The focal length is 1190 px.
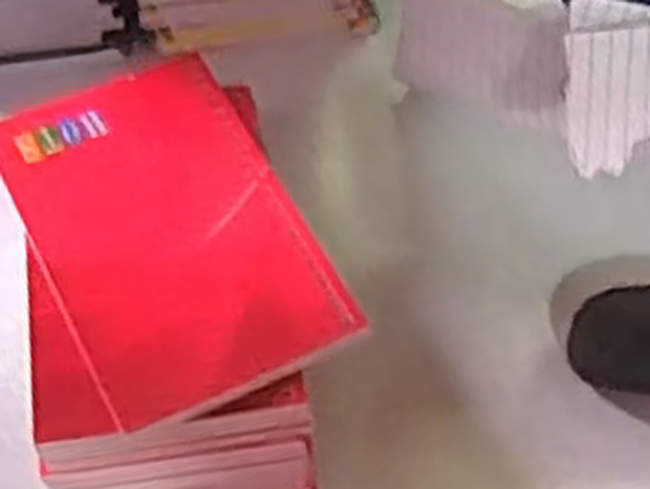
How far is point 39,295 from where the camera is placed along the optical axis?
381mm

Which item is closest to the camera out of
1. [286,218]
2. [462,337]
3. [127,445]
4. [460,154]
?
[127,445]

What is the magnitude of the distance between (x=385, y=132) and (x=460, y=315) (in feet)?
0.295

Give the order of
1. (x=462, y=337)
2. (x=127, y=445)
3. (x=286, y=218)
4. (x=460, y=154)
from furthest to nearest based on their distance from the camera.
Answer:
(x=460, y=154) → (x=462, y=337) → (x=286, y=218) → (x=127, y=445)

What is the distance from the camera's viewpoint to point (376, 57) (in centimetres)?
51.2

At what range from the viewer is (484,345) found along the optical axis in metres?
0.436

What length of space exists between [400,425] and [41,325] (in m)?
0.127

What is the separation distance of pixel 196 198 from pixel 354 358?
8.4 cm

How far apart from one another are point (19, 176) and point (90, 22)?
0.418 feet

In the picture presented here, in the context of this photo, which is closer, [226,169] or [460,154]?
[226,169]

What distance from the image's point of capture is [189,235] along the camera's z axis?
1.281ft

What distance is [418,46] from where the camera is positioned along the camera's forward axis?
0.487m

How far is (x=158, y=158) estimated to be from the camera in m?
0.408

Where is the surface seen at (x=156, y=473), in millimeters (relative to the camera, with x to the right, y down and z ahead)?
(-51, 69, 362)

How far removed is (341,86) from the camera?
19.73 inches

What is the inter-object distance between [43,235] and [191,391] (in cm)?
7.6

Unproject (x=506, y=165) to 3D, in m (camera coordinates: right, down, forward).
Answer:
(0.075, -0.033, 0.492)

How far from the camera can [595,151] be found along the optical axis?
0.384 metres

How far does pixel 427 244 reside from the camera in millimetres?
462

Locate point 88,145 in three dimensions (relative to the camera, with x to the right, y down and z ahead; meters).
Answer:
(-0.079, -0.033, 0.411)

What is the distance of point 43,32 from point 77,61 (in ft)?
0.063
